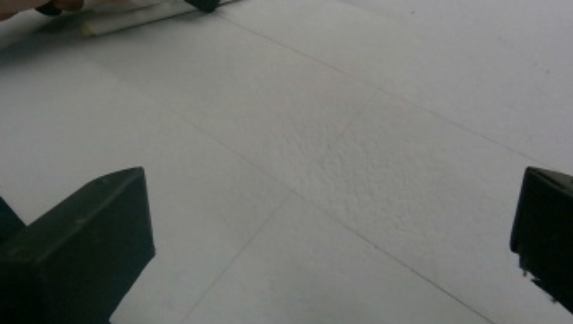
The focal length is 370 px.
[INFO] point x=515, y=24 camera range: 10 inches.
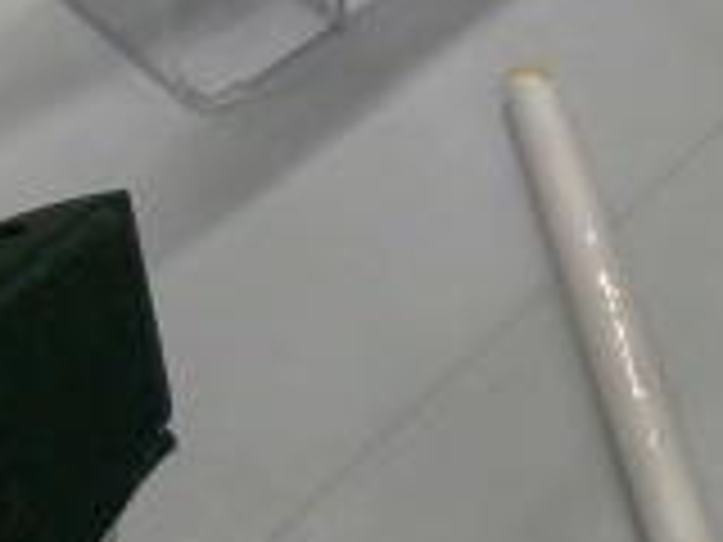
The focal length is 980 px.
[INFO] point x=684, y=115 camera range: 9 inches.
